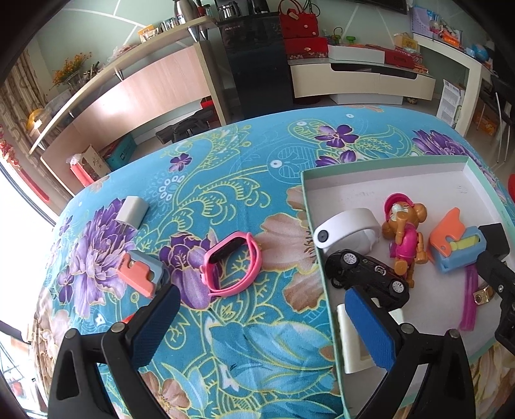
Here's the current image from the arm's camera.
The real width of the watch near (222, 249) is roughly 6 centimetres.
